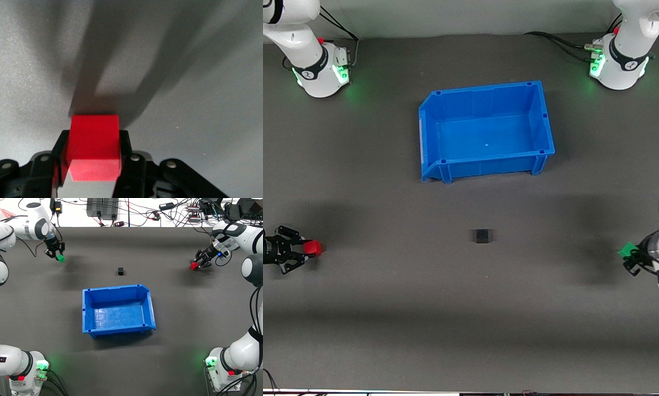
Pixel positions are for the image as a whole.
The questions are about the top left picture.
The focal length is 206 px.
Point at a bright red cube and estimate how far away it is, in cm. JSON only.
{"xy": [94, 146], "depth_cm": 13.2}
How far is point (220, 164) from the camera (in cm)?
22.6
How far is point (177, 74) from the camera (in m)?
0.135
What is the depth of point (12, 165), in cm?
11.2
